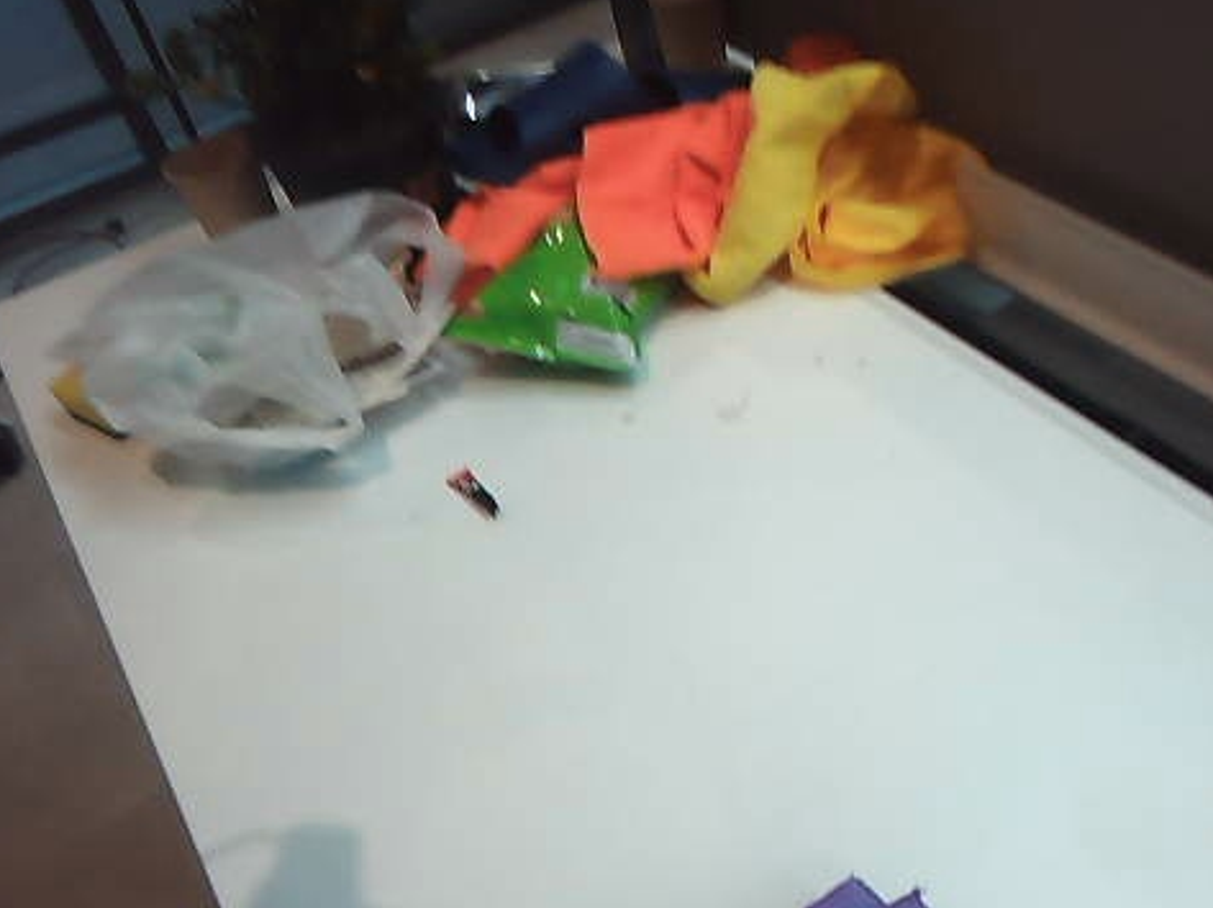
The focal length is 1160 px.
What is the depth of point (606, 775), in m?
0.600
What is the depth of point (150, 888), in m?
1.482
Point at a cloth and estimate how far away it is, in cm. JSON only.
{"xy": [657, 173], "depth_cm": 86.7}
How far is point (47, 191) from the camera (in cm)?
275.7
